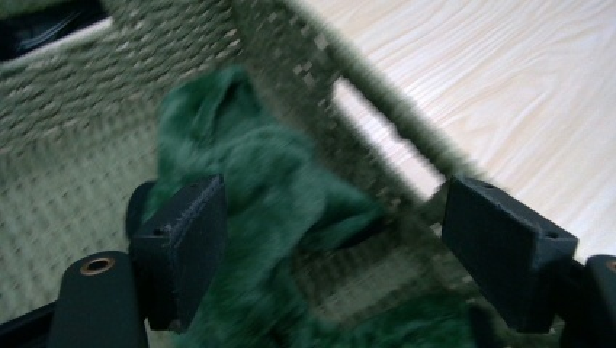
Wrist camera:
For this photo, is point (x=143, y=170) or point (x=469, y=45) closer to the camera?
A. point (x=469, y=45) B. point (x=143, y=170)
B. point (x=143, y=170)
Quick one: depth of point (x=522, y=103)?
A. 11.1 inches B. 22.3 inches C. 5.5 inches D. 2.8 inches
A. 11.1 inches
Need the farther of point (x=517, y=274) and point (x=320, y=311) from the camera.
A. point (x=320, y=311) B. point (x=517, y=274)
A. point (x=320, y=311)
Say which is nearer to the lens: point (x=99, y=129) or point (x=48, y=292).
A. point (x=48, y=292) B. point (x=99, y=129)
A. point (x=48, y=292)
